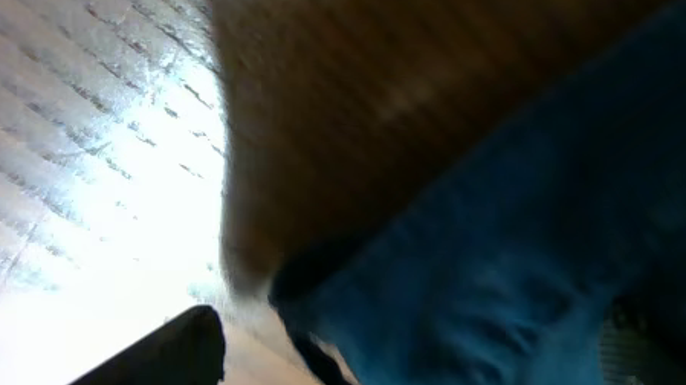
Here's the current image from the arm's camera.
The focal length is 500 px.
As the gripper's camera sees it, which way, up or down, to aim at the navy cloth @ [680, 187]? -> up
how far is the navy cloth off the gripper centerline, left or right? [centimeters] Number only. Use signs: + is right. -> +4.8
